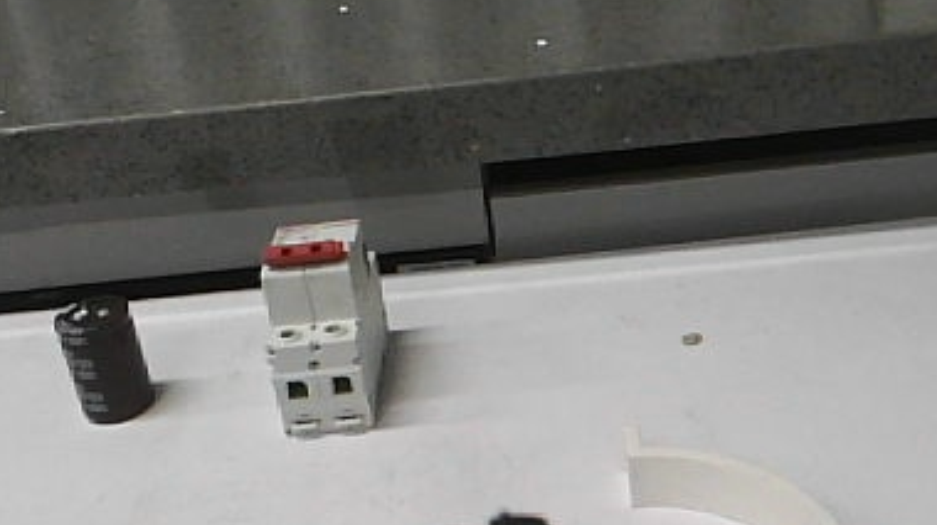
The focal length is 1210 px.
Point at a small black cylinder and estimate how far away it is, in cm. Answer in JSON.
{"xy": [97, 329], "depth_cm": 49.0}
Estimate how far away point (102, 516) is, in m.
0.451
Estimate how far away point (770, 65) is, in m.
0.540
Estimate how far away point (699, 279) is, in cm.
55.8
